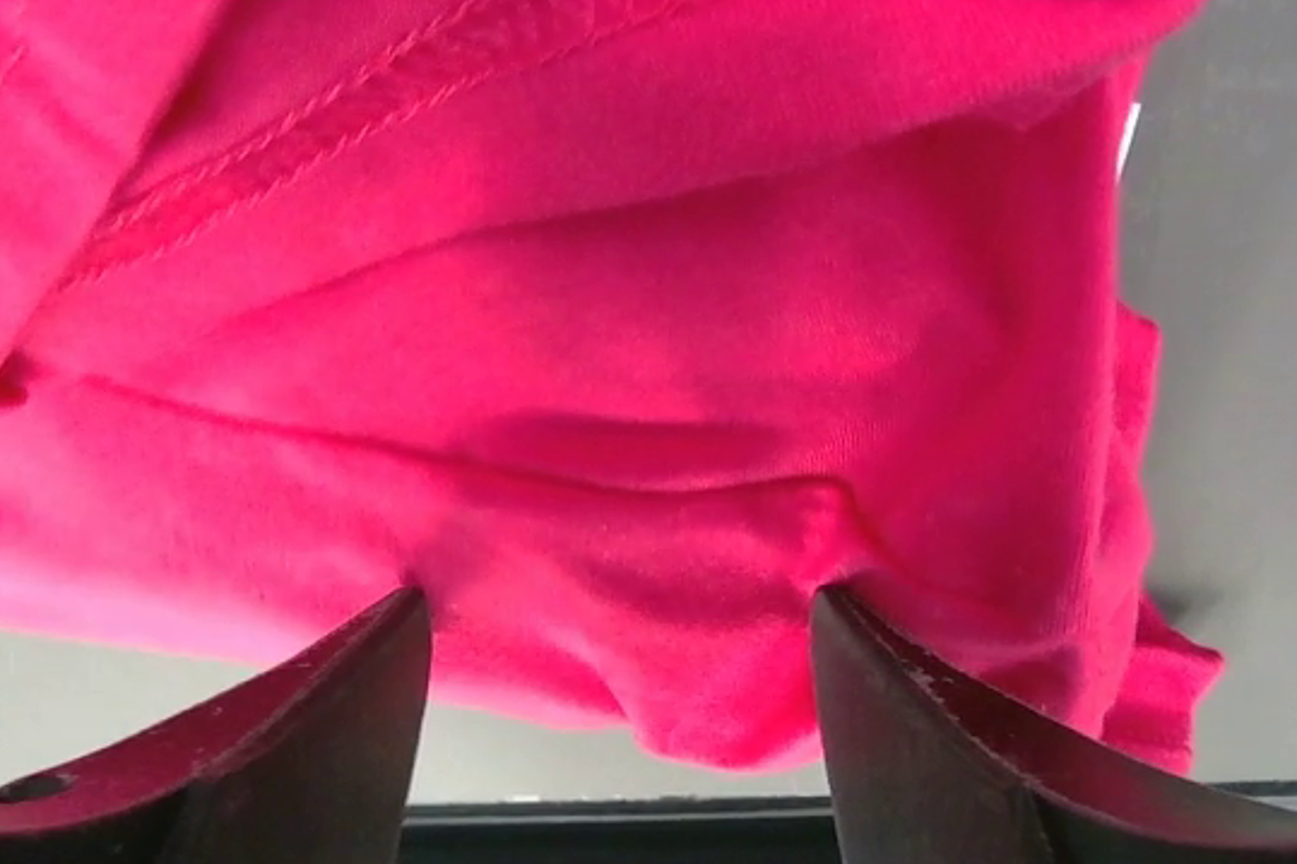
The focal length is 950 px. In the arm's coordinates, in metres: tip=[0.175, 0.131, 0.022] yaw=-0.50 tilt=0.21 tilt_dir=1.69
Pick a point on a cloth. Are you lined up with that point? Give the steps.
Cloth: pixel (607, 270)
Where the gripper would land: (618, 605)
Gap right in the image ~ -0.001 m
Gap up in the image ~ 0.060 m
Image right, in the arm's axes = (cos(yaw), sin(yaw)) = (cos(-0.50), sin(-0.50)) = (0.878, -0.479)
Image up, in the arm's axes = (-sin(yaw), cos(yaw)) = (0.479, 0.878)
Move = gap right * image right + gap up * image up = -0.001 * (0.878, -0.479) + 0.060 * (0.479, 0.878) = (0.028, 0.053) m
Target = tip + move = (0.175, 0.131) + (0.028, 0.053) = (0.203, 0.184) m
Length of the move = sqrt(0.028**2 + 0.053**2) = 0.060 m
Lined up (within 0.02 m)? 0.060 >= 0.02, so no
